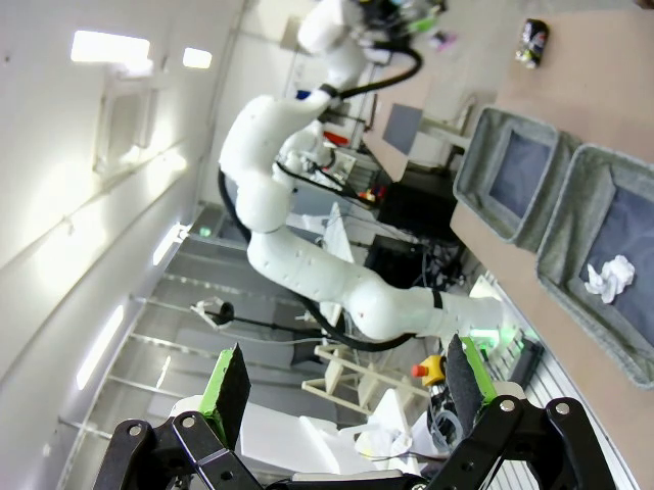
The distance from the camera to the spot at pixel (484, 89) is 8.0 ft.
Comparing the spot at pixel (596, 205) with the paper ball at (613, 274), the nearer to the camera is the paper ball at (613, 274).
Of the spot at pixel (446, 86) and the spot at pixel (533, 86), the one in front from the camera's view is the spot at pixel (533, 86).
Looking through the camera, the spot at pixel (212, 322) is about 7.0 ft away.
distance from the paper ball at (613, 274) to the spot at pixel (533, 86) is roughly 1.6 ft
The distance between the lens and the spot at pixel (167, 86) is 10.8 ft.
